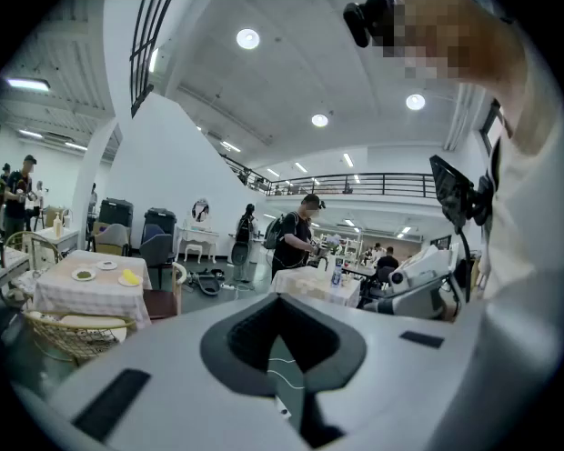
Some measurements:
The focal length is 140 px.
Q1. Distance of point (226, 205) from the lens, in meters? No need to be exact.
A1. The z-distance from the camera to point (226, 205) is 3.7m.

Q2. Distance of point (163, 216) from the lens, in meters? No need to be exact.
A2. The z-distance from the camera to point (163, 216) is 2.0m.

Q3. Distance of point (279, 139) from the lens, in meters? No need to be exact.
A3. The z-distance from the camera to point (279, 139) is 6.0m.

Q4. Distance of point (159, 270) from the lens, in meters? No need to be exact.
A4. The z-distance from the camera to point (159, 270) is 1.4m.

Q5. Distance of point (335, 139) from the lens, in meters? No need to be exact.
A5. The z-distance from the camera to point (335, 139) is 4.8m.

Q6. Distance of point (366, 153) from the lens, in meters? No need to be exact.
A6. The z-distance from the camera to point (366, 153) is 4.8m.

